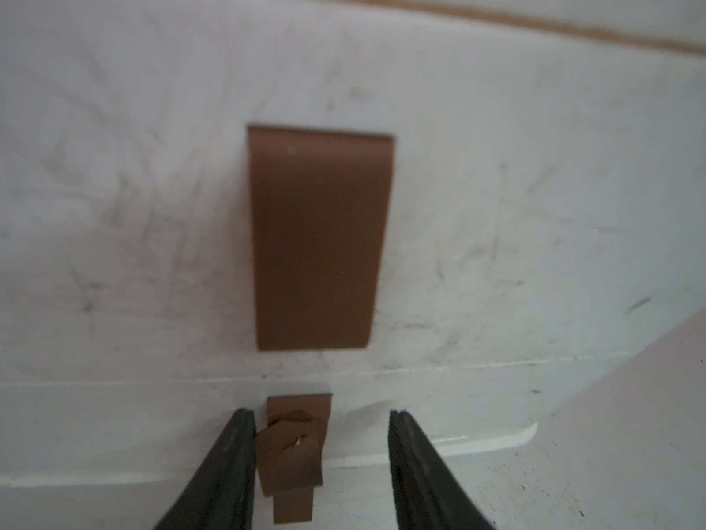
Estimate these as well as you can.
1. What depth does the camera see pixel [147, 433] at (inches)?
3.5 inches.
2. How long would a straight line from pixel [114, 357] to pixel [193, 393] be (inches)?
0.9 inches.
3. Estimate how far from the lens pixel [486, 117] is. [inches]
1.8 inches.
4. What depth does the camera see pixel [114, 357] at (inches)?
2.5 inches.
